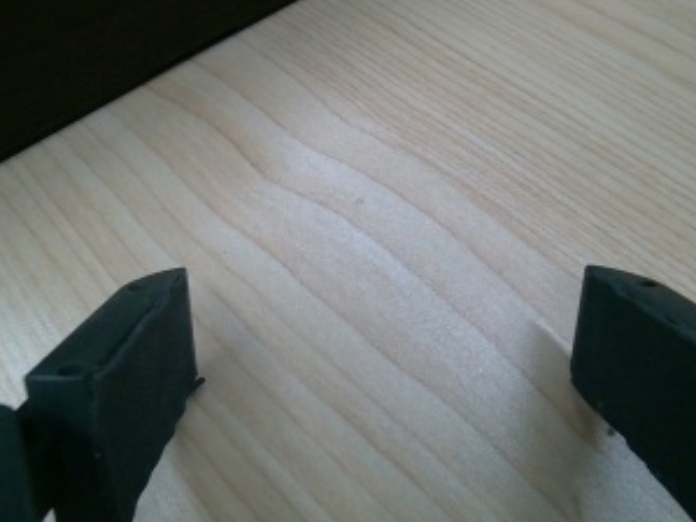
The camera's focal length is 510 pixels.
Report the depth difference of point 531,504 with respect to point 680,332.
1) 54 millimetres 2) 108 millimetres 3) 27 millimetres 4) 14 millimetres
3
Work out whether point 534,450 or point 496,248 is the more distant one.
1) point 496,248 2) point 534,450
1
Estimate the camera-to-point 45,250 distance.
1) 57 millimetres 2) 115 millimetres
2
